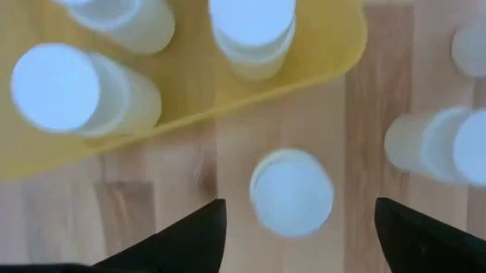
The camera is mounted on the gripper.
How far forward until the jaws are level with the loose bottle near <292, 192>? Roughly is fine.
2 cm

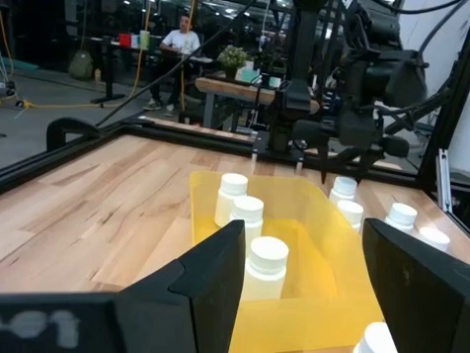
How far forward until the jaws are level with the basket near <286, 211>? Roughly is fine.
35 cm

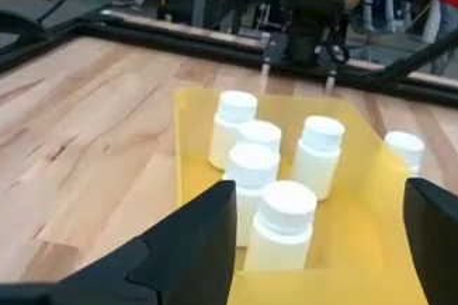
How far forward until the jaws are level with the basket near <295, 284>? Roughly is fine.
10 cm

